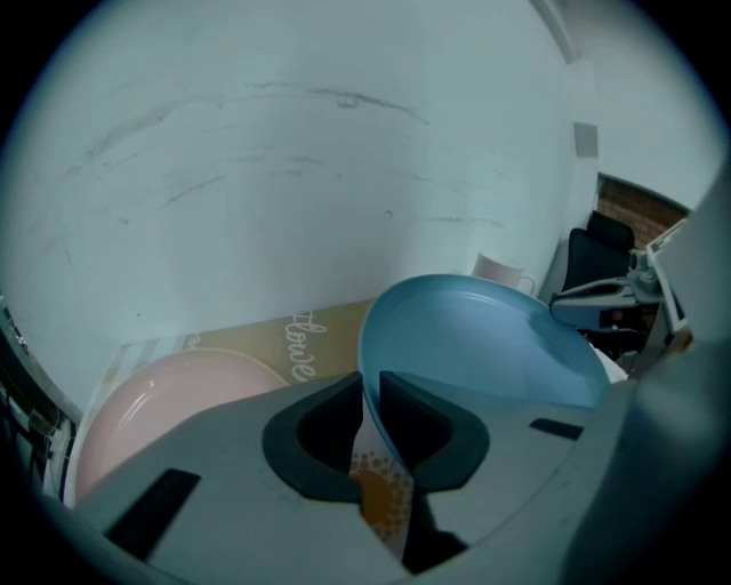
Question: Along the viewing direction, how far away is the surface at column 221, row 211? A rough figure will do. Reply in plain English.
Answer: The depth is 144 millimetres.

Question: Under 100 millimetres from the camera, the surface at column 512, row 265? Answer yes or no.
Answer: no

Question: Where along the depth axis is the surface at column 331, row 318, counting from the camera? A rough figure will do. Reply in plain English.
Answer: Maybe 240 millimetres.

